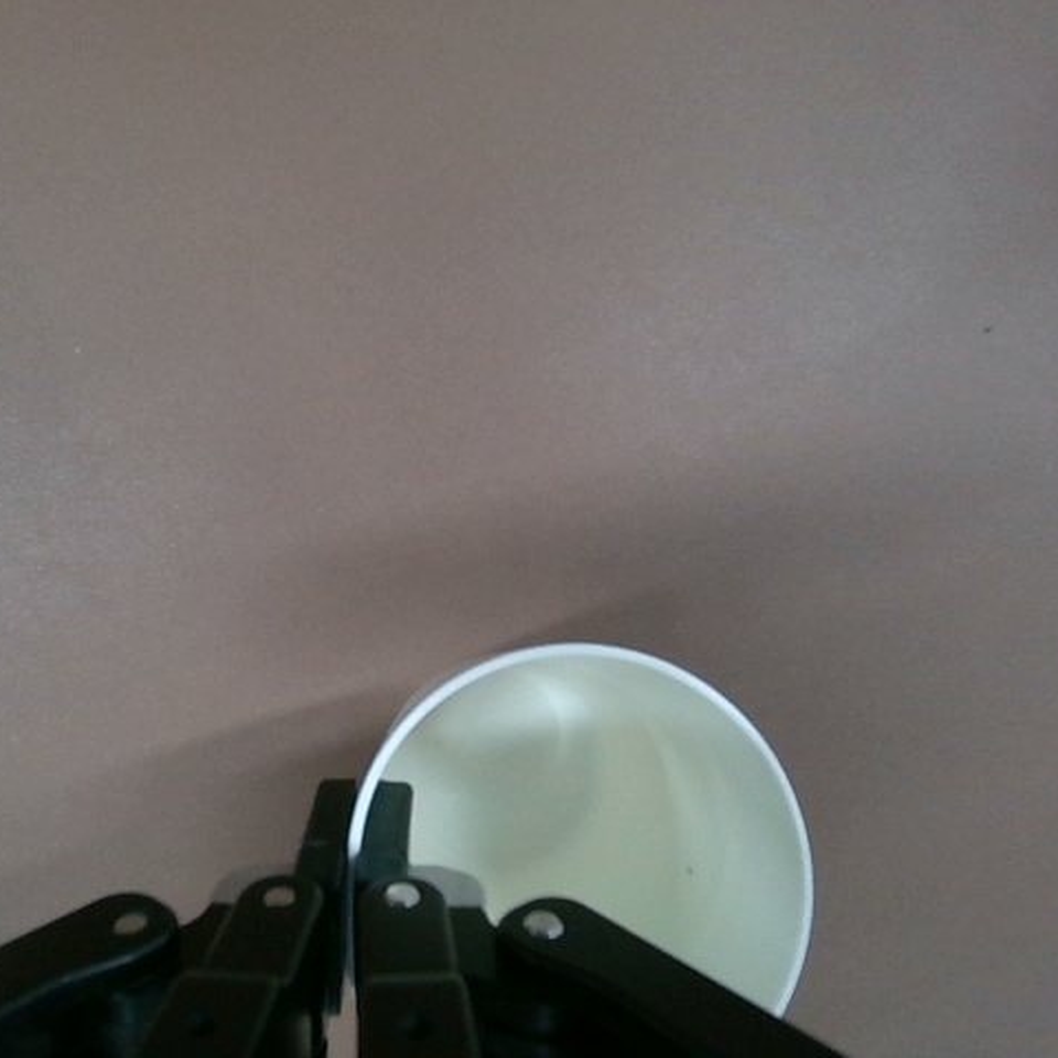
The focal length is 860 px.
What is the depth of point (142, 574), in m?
0.240
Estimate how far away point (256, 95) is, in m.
0.247
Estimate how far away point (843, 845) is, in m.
0.265
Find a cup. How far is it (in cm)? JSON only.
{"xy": [587, 772], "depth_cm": 21.2}
